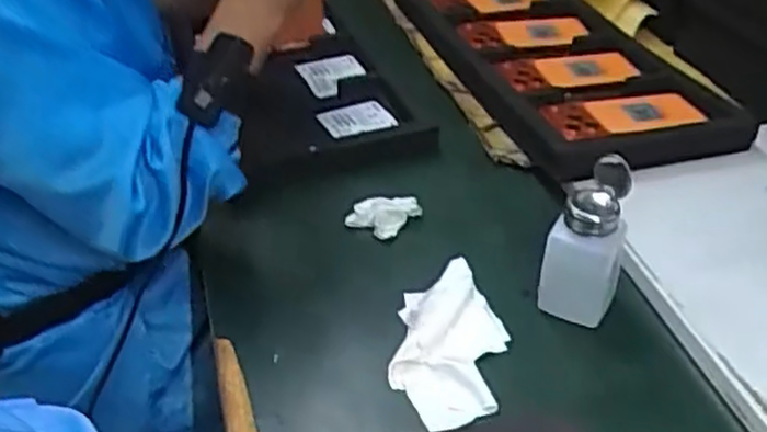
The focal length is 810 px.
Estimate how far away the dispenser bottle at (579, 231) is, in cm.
61.5
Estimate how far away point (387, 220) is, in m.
0.717
